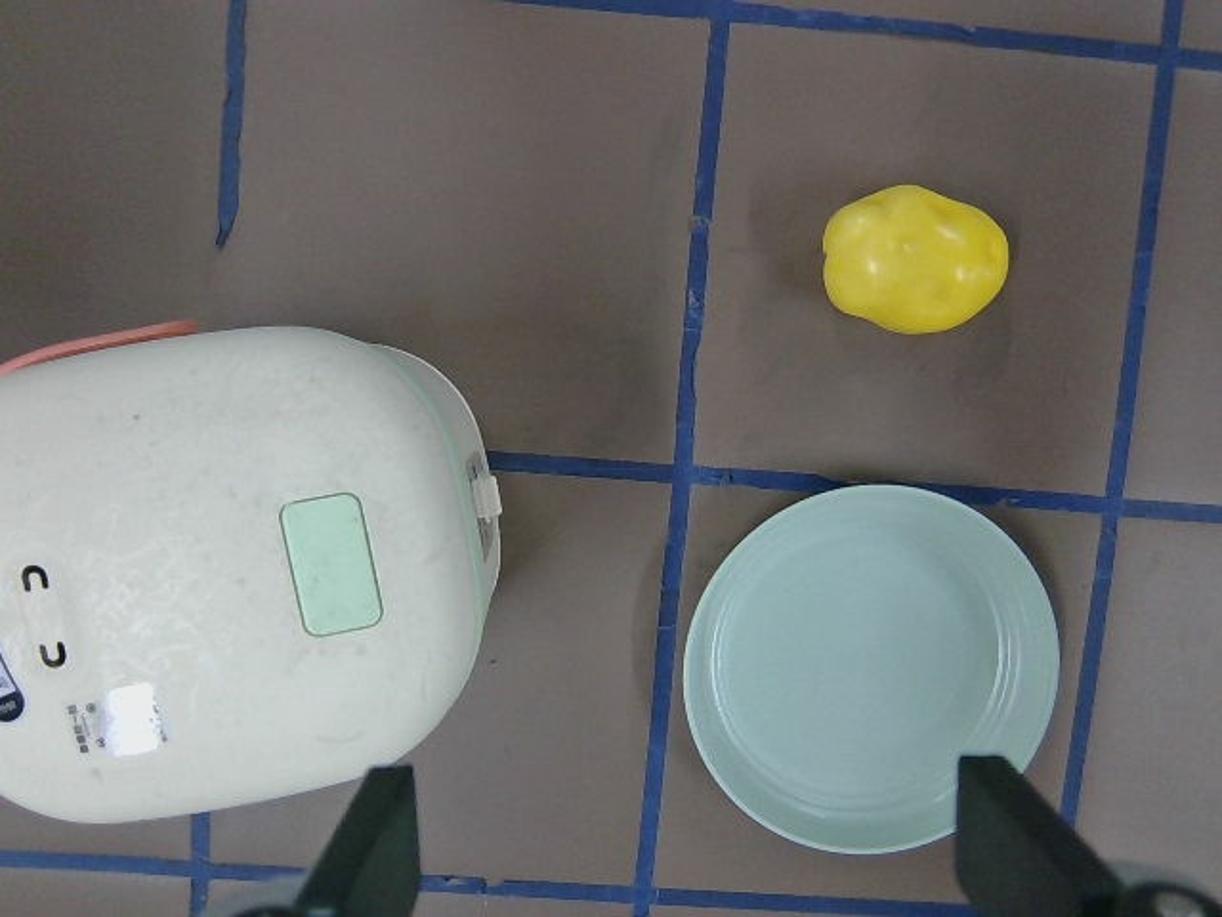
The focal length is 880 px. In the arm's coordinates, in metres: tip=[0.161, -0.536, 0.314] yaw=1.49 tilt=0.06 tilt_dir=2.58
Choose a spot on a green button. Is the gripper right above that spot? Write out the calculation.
Green button: at (325, 526)
Going straight down, the gripper lands at: (624, 541)
Offset right in the picture ≈ -0.102 m
Offset up in the picture ≈ 0.034 m
Picture right, in the arm's axes = (cos(yaw), sin(yaw)) = (cos(1.49), sin(1.49)) = (0.081, 0.997)
Picture up, in the arm's axes = (-sin(yaw), cos(yaw)) = (-0.997, 0.081)
Move = offset right × picture right + offset up × picture up = -0.102 × (0.081, 0.997) + 0.034 × (-0.997, 0.081) = (-0.042, -0.099) m
Target = tip + move = (0.161, -0.536) + (-0.042, -0.099) = (0.119, -0.635) m
Distance to move = √((-0.042)² + (-0.099)²) = 0.108 m
Lined up (within 0.02 m)? 0.108 ≥ 0.02, so no
